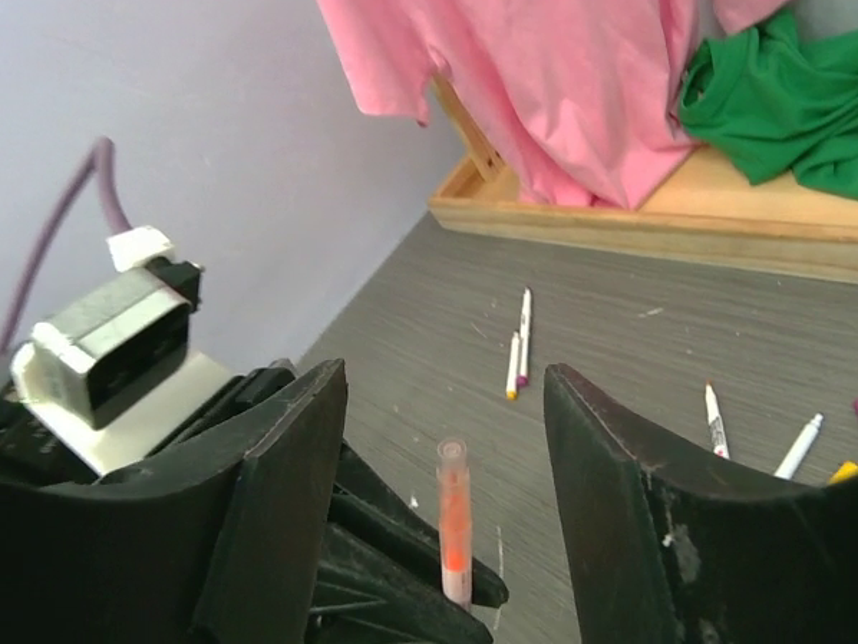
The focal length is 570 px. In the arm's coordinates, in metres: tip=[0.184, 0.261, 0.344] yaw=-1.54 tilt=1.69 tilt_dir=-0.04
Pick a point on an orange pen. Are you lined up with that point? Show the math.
Orange pen: pixel (454, 522)
Where the gripper would land if lowered straight down: below the image
Offset right in the image ~ -0.021 m
Offset up in the image ~ -0.017 m (measured in the arm's xy plane; from this camera angle, the point appears above the landing spot)
Image right, in the arm's axes = (cos(yaw), sin(yaw)) = (cos(-1.54), sin(-1.54)) = (0.031, -1.000)
Image up, in the arm's axes = (-sin(yaw), cos(yaw)) = (1.000, 0.031)
Move = offset right * image right + offset up * image up = -0.021 * (0.031, -1.000) + (-0.017) * (1.000, 0.031) = (-0.018, 0.020) m
Goal = tip + move = (0.184, 0.261) + (-0.018, 0.020) = (0.166, 0.281) m
Length of the move = sqrt((-0.018)**2 + 0.020**2) = 0.027 m
Lined up (within 0.02 m)? 0.027 >= 0.02, so no
